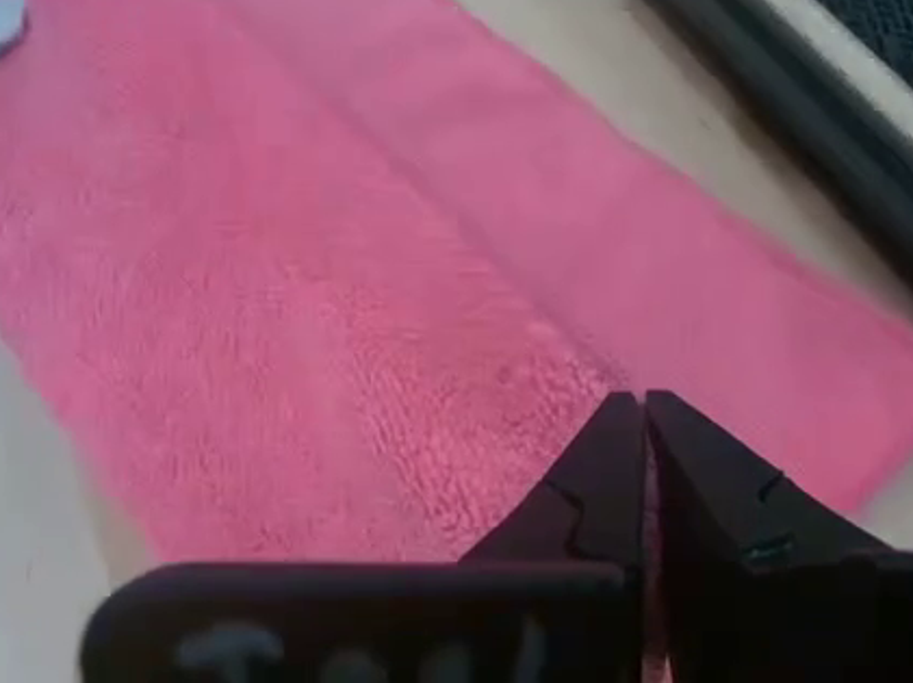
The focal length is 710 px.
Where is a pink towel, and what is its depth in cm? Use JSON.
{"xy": [718, 324], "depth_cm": 19.7}
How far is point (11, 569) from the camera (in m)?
0.193
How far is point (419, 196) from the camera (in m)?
0.222
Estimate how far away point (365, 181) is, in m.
0.226
